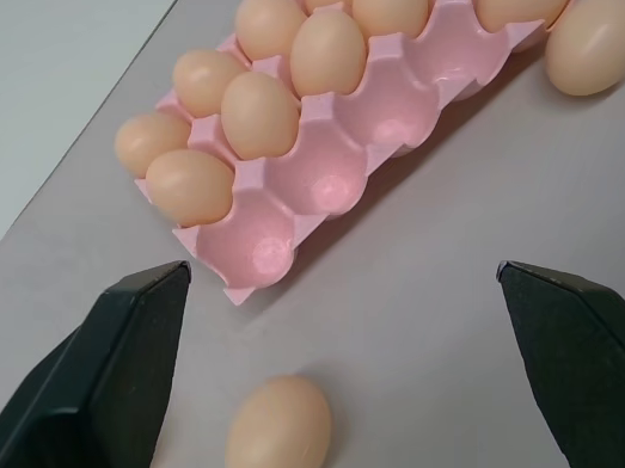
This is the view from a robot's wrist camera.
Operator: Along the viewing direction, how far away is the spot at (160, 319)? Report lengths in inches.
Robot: 3.2 inches
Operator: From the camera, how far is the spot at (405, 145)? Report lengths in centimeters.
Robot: 20.7 centimeters
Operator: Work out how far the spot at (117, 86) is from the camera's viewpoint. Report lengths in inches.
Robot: 13.4 inches
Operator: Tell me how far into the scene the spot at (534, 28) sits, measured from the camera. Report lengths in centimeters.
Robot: 21.3 centimeters
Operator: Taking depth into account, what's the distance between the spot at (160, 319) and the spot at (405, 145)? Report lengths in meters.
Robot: 0.152 meters
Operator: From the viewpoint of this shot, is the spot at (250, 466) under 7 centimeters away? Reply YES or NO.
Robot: NO
